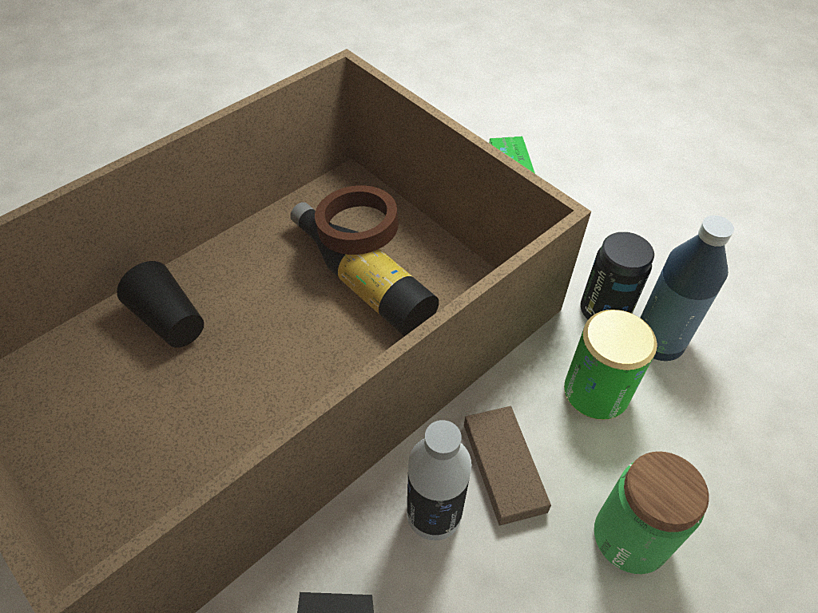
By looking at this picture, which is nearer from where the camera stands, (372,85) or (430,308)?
(430,308)

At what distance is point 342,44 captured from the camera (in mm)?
1218

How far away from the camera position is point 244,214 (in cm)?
94.5

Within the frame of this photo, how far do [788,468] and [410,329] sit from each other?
0.432 metres

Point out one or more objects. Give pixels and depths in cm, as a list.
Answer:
- jar (617, 274): 77.4 cm
- can (609, 363): 69.2 cm

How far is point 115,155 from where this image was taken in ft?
3.385

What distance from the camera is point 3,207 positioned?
962 millimetres

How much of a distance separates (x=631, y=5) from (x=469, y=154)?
2.355ft

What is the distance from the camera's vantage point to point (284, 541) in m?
0.687

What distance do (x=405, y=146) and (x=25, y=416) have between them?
0.545 meters

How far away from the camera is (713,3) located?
4.332 ft

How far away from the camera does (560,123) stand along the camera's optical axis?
109.3 centimetres

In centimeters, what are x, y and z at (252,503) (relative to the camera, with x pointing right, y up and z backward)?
(-13.1, -16.6, -59.1)

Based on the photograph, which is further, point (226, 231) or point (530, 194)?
point (226, 231)

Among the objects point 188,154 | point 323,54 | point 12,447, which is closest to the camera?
point 12,447

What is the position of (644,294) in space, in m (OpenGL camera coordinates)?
(0.297, 0.016, -0.886)

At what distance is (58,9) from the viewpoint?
1272 mm

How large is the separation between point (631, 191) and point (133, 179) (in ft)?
2.171
